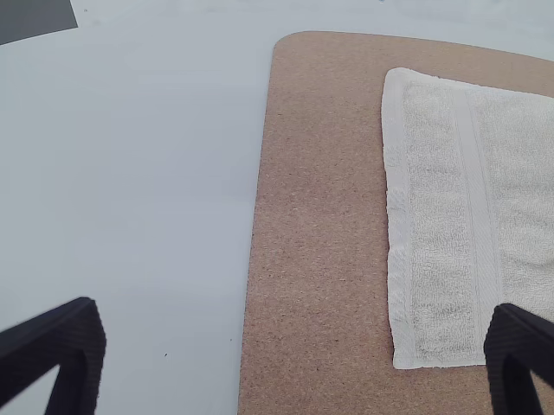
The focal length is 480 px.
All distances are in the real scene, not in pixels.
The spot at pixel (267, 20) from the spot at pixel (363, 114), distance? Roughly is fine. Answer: About 17 cm
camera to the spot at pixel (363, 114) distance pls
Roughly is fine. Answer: About 40 cm
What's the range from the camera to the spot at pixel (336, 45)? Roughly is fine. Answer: About 45 cm
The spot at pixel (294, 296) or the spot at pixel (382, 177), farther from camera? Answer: The spot at pixel (382, 177)
